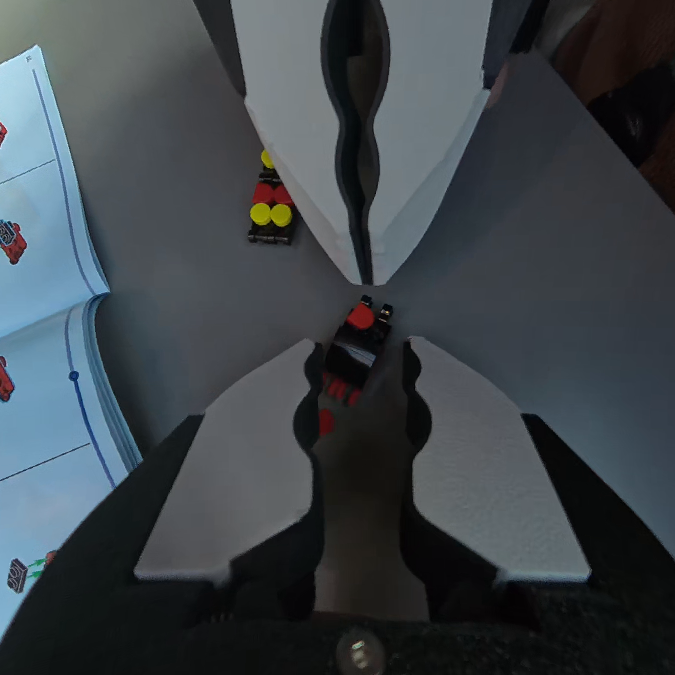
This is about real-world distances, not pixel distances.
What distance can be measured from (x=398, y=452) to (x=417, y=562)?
0.222ft

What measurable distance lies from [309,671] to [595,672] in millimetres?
33

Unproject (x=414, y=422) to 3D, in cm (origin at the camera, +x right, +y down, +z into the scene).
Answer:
(2.0, 2.2, 10.1)

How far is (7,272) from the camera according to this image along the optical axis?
184 mm

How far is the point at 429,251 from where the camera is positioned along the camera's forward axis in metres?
0.16

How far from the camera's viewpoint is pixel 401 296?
0.505 feet

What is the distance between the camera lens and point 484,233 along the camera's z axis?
0.507 feet

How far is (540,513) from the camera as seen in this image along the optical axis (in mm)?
66

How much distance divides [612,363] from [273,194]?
13.6 centimetres

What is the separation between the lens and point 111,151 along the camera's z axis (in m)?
0.20

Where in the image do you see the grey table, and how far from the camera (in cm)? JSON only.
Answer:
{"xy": [539, 305], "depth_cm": 14.3}

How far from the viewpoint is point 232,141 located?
0.19m

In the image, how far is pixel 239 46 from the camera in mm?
107

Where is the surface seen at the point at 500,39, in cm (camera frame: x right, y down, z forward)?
(3.5, -6.2, 9.1)
